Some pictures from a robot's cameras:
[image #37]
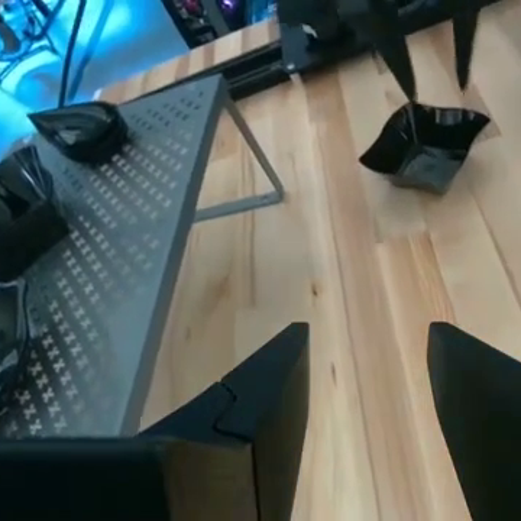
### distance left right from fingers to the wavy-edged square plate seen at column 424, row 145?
Just about 7.6 cm to the right.

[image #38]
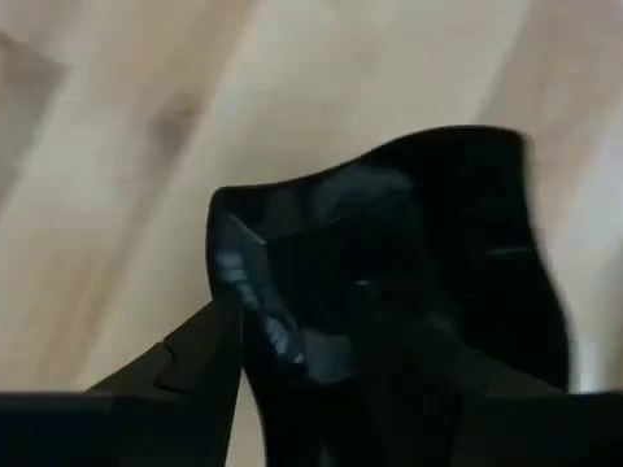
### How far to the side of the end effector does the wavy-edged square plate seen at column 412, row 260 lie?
3.3 cm to the right or so.

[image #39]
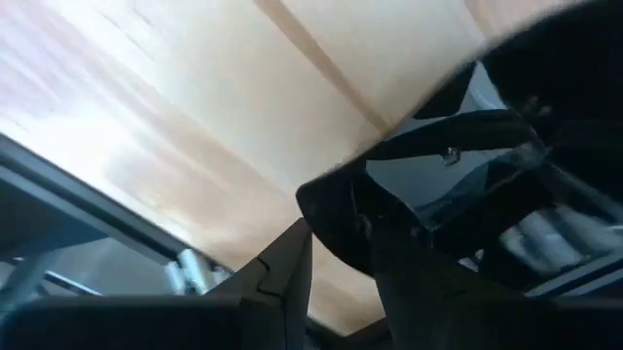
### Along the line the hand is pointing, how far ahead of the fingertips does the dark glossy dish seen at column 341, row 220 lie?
The dark glossy dish seen at column 341, row 220: 1.6 cm.

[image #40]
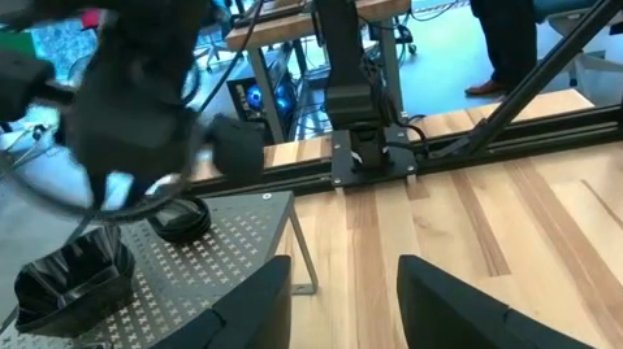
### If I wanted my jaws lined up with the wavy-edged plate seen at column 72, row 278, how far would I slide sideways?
21.0 cm to the left to line up with the wavy-edged plate seen at column 72, row 278.

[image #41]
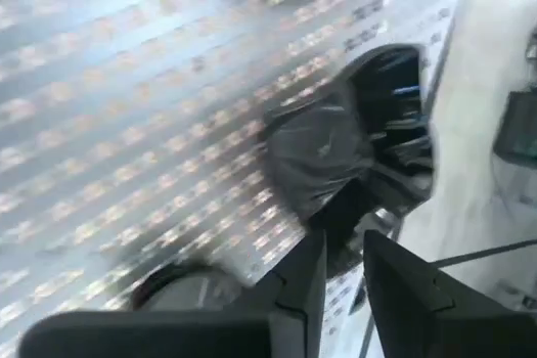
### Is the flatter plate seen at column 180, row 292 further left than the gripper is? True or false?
true

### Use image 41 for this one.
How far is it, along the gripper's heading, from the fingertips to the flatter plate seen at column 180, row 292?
Around 14.1 cm to go.

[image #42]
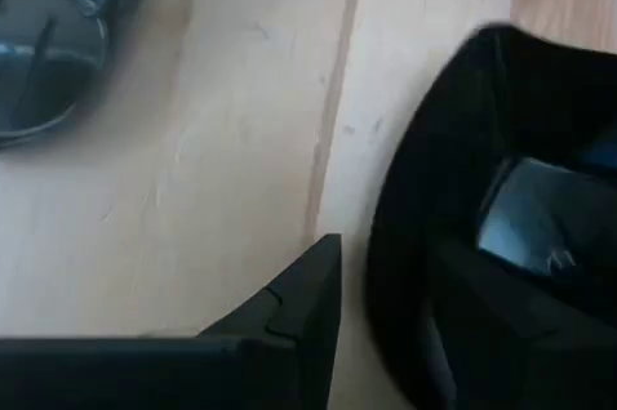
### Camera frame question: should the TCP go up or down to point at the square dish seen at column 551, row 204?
I'd say up.

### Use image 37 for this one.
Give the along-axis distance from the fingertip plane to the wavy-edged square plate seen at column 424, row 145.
Roughly 34.1 cm.

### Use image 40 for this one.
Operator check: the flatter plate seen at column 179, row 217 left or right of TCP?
Left, I think.

